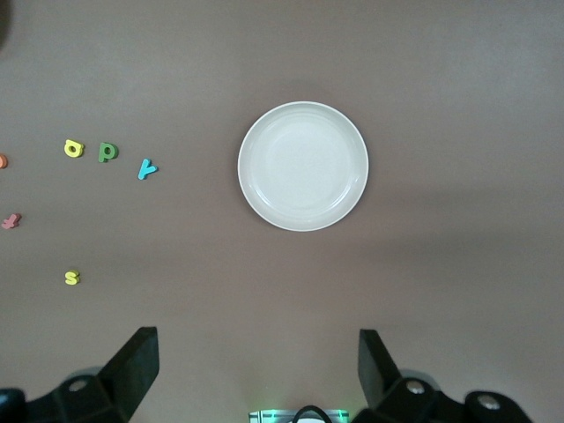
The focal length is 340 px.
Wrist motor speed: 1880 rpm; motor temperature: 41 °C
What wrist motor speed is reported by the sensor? 1880 rpm
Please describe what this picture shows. A plain white plate lies on a grey-brown surface with several small colourful letter-shaped pieces to its left, while black robotic parts are visible along the bottom edge.
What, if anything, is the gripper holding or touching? Nothing.
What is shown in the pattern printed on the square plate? The plate is round and plain.
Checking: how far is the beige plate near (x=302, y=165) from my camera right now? 0.538 m.
